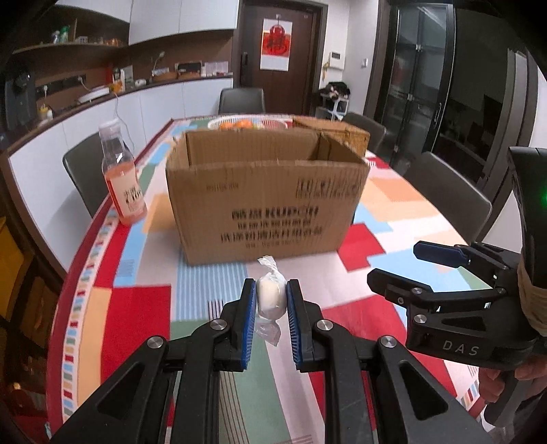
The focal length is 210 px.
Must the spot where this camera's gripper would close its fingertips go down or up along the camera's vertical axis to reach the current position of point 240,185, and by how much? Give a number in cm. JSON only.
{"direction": "up", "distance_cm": 8.2}

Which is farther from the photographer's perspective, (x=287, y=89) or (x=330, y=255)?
(x=287, y=89)

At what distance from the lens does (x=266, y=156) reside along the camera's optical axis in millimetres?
338

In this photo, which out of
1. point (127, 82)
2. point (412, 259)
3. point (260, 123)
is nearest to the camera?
point (412, 259)

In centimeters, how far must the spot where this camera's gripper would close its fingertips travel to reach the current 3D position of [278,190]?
12.0

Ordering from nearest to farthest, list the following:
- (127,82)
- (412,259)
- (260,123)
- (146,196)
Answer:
(412,259)
(146,196)
(260,123)
(127,82)

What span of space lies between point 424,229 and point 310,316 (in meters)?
0.462

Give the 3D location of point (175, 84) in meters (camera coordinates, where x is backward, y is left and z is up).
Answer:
(-1.419, 0.870, 1.353)

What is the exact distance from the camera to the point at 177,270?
277 mm

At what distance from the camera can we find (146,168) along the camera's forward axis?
0.497 metres

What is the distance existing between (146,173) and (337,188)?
49.5cm

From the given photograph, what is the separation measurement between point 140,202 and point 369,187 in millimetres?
539

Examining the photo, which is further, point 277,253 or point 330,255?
point 330,255

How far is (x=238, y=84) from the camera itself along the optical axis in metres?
1.894

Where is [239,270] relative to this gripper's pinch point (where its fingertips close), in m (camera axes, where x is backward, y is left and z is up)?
(-0.157, 0.044, -0.018)

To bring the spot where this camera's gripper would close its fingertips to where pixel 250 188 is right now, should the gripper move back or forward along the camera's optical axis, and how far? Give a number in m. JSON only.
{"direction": "forward", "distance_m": 0.082}

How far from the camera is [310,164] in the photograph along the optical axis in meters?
0.207

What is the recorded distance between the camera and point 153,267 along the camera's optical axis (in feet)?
0.900

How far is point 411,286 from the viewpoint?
0.117 metres

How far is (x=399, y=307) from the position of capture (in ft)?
0.825

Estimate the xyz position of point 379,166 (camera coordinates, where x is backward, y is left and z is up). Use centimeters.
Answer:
(-63.4, -37.3, 22.8)

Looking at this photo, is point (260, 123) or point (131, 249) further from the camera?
point (260, 123)

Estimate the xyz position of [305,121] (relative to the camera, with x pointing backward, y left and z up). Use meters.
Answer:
(-0.626, -0.114, 0.372)

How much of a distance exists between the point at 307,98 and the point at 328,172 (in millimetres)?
2492

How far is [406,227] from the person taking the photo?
0.393 meters

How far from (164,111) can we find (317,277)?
81.28 inches

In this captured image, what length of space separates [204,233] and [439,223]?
0.550 m
